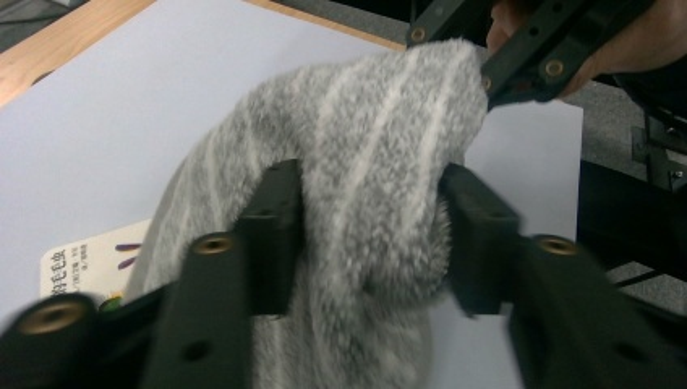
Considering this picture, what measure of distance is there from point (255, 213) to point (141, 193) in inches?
9.51

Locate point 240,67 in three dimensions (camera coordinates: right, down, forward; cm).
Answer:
(-10.7, -13.3, 36.5)

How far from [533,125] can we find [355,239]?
324mm

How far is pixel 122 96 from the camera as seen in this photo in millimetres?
331

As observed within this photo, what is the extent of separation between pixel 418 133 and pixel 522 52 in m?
0.062

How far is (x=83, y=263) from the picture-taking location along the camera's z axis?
245 mm

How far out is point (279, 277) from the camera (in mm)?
82

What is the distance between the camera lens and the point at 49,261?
243 mm

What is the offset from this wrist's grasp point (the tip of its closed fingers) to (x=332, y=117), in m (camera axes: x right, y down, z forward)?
(-0.013, -0.028, 0.009)

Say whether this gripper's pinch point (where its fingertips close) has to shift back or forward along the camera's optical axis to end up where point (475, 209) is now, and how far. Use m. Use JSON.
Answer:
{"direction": "back", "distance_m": 0.031}

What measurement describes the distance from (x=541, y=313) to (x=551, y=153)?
323 mm

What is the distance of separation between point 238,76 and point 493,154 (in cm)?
26.2

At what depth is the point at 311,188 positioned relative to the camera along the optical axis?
0.113 m

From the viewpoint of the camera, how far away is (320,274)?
106 millimetres

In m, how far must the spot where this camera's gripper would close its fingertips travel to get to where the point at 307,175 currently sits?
0.024

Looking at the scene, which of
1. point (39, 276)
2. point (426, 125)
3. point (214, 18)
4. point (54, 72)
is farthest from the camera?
point (214, 18)

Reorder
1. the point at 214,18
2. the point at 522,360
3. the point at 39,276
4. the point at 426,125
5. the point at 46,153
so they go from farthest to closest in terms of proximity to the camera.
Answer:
the point at 214,18
the point at 46,153
the point at 39,276
the point at 426,125
the point at 522,360

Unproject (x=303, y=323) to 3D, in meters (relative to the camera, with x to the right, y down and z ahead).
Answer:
(-0.012, 0.040, 0.110)

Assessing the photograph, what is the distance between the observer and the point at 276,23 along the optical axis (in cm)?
41.0

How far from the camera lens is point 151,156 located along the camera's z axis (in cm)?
29.8

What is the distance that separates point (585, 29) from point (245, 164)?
0.455ft

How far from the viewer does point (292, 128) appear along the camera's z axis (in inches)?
4.99

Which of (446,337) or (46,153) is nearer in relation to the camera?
(446,337)

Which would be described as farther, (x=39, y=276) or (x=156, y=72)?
(x=156, y=72)

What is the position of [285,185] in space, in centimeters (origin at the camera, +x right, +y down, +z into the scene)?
(-1.5, -0.2, 9.4)

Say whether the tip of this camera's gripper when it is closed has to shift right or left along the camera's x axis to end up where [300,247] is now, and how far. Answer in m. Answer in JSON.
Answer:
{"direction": "left", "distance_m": 0.022}

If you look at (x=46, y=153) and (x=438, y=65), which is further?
(x=46, y=153)
